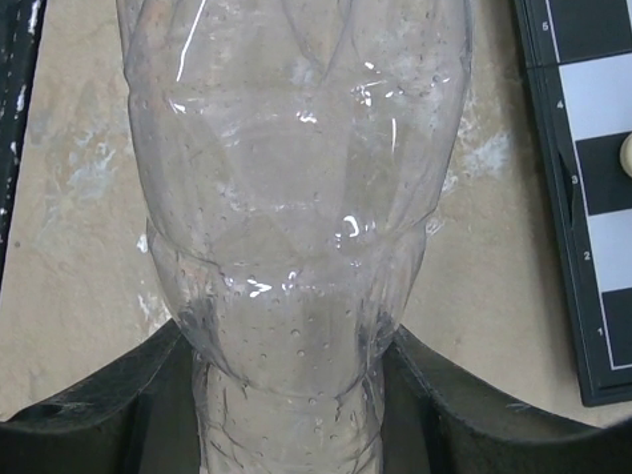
How distant is point <127, 334> from point <598, 120>?
1) 15.5 centimetres 2) 24.9 centimetres
2

What depth does the camera see point <273, 306> at?
1) 5.6 centimetres 2) 9.0 centimetres
2

depth of point <184, 462>
1) 6.7 centimetres 2) 10.2 centimetres
2

camera to point <425, 406> distance pls
1) 5.4 centimetres 2) 7.8 centimetres
2

distance camera point <56, 153>
1) 18.4 centimetres 2) 26.5 centimetres
2

Find the depth of point <598, 120>.
1) 10.4 centimetres 2) 24.6 centimetres 3) 6.8 centimetres 4) 16.0 centimetres
2

